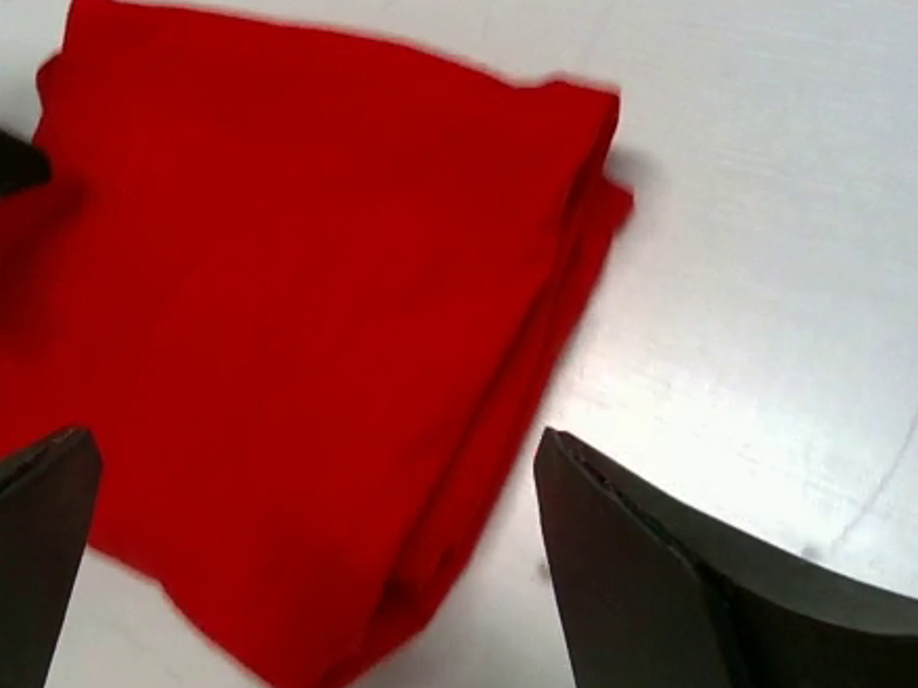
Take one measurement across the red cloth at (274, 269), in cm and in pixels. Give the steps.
True size ≈ 20.4 cm
Endpoints: (138, 568), (380, 40)
Apparent size = √((380 - 138)² + (568 - 40)²) = 581 px
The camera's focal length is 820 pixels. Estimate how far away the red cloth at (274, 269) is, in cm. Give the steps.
Depth = focal length · true size / apparent size = 820 · 20.4 / 581 = 28.8 cm
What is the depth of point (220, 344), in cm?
30.1
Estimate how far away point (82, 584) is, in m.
0.325
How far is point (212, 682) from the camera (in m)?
0.293
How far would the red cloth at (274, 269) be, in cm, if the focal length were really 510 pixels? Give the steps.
Depth = focal length · true size / apparent size = 510 · 20.4 / 581 = 17.9 cm
